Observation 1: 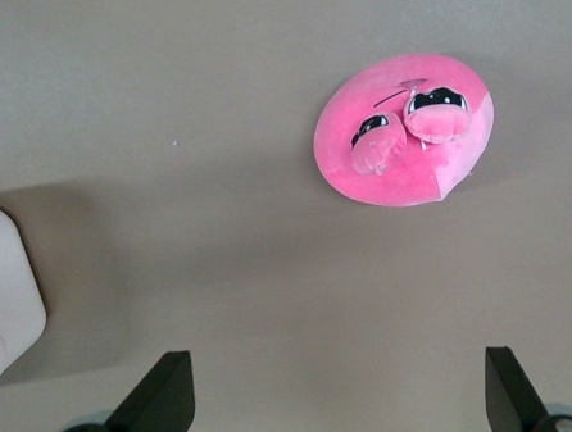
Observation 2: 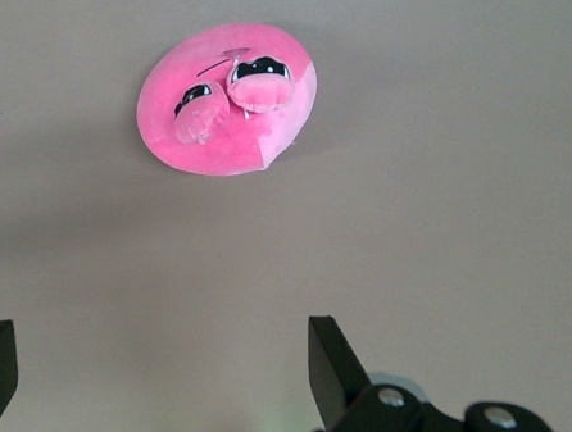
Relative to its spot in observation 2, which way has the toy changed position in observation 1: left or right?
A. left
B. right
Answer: B
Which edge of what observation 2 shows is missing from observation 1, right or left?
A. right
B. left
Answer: A
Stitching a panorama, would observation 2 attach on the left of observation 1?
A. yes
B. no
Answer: B
